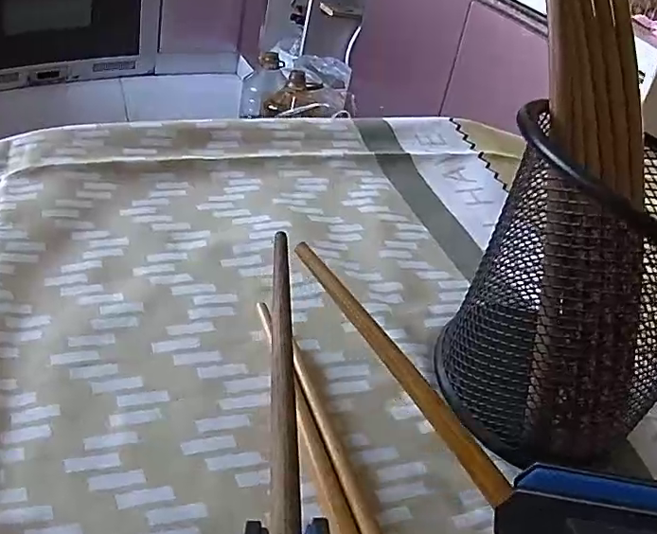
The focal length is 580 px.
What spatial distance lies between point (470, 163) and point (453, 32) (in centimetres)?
79.2

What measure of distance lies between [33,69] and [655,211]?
2.375 meters

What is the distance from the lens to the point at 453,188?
0.316 m

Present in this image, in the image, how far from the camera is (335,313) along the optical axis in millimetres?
216

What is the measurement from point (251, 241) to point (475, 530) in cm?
14.2

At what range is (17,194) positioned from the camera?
23.2 cm

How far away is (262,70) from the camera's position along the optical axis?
5.600ft

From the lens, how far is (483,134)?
14.50 inches

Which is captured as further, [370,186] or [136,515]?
[370,186]

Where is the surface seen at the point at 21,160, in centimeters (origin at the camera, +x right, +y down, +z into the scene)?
(-14.4, -5.7, 25.0)

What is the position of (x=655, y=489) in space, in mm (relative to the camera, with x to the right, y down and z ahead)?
(77, 47, 112)

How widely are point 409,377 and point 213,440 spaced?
0.067 metres

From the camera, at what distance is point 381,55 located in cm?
128.6

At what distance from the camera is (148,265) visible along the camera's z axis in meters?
0.218

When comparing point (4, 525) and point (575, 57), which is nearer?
point (4, 525)

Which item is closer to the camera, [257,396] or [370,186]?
[257,396]

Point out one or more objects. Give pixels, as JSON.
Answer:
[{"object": "dark chopstick", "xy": [281, 383]}]

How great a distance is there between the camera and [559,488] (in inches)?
4.90
